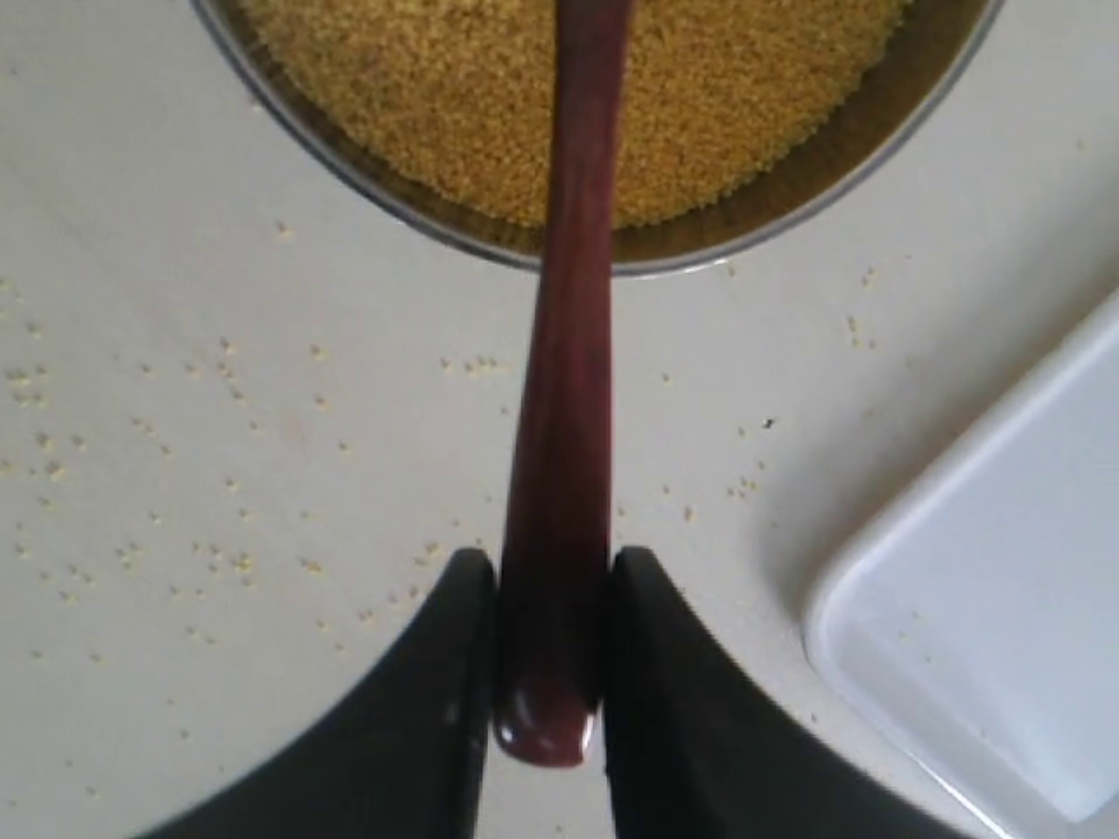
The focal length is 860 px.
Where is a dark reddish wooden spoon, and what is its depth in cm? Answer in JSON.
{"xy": [556, 525], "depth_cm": 10.8}
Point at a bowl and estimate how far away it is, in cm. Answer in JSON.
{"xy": [938, 39], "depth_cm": 15.0}
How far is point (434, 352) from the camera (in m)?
0.21
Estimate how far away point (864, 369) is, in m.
0.24
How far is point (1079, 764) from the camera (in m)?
0.30
